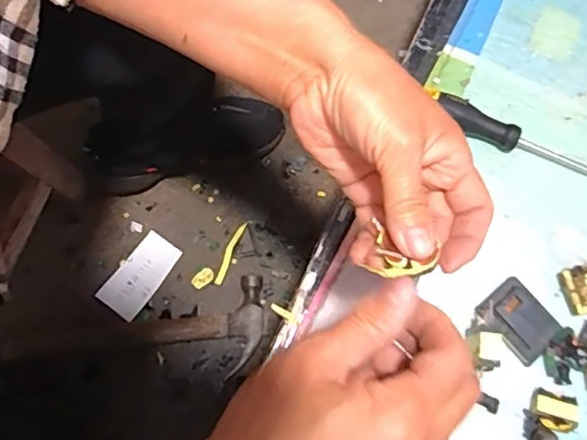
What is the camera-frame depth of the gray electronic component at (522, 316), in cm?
44.4
